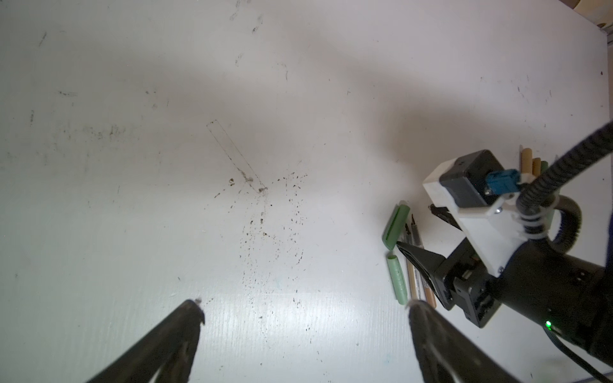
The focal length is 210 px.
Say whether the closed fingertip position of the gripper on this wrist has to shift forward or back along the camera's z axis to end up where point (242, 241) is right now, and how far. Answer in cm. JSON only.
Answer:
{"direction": "forward", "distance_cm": 13.0}

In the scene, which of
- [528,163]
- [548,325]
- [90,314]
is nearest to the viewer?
[548,325]

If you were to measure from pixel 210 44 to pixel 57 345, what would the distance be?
0.939ft

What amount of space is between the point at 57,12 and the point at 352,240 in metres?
0.350

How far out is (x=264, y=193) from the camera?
0.768 ft

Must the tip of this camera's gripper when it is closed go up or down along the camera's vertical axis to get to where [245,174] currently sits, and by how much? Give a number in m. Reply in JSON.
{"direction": "up", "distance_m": 0.068}

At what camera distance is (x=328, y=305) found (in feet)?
0.822

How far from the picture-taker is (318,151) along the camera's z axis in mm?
257

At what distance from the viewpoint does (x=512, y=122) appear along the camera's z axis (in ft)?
1.235

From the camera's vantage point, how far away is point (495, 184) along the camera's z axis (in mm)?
154

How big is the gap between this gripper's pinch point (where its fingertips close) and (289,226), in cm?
14.8

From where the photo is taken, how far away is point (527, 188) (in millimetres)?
136

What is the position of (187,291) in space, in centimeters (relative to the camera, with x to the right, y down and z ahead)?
(-11.4, 9.1, 20.6)

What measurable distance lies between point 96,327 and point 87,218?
88 mm

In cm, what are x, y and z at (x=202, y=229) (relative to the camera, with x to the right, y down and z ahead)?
(-10.3, 3.5, 21.3)

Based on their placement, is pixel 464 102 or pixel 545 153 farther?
pixel 545 153

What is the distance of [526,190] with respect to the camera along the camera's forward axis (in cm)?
13.6

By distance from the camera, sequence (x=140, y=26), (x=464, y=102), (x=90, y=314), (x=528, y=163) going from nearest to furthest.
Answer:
(x=90, y=314) < (x=140, y=26) < (x=464, y=102) < (x=528, y=163)

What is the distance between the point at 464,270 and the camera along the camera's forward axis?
197 mm

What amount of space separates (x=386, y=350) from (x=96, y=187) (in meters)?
0.356

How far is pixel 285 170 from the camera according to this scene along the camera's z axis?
0.243 metres

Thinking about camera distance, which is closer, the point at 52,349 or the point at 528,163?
the point at 52,349

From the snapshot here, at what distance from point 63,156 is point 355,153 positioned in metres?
0.285

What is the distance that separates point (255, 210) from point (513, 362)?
0.474 metres

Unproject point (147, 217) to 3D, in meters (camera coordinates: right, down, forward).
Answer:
(-0.148, 0.023, 0.199)

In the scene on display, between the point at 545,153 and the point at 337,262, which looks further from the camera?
the point at 545,153

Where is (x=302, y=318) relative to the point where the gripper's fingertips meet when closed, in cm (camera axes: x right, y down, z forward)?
(-0.3, 8.2, 14.6)
